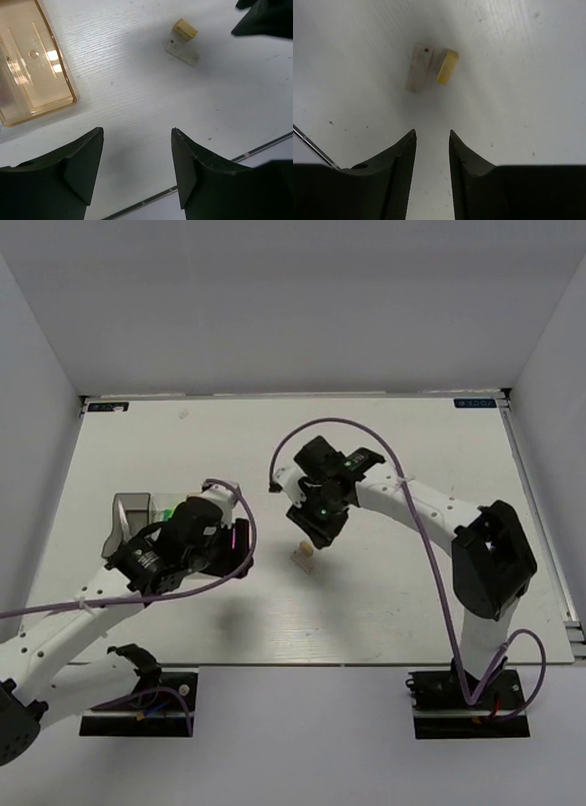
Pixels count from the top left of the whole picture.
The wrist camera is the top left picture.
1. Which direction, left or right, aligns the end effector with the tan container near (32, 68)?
Left.
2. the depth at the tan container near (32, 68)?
244 mm.
